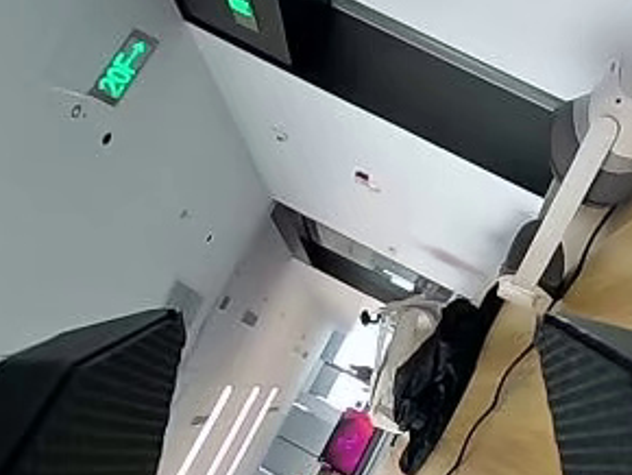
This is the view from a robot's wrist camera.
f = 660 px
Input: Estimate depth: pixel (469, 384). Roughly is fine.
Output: 106 cm
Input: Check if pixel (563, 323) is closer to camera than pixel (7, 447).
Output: nope
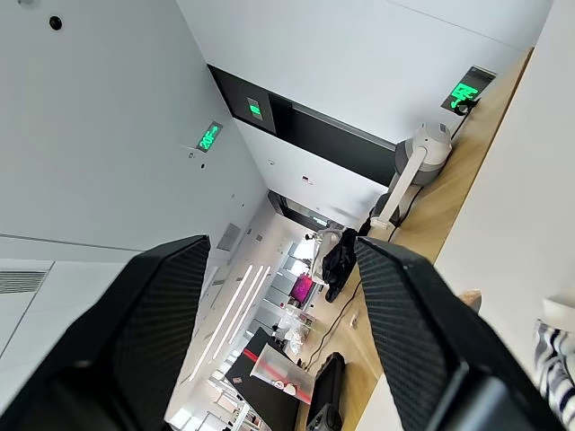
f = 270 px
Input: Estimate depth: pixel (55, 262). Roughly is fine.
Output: 188 cm
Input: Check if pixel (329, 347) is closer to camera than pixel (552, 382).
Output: nope
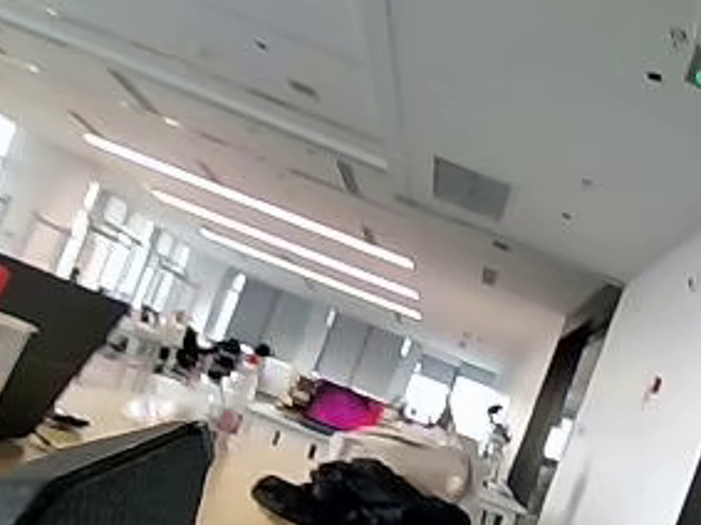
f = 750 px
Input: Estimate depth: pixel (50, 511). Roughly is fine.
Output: 7 cm
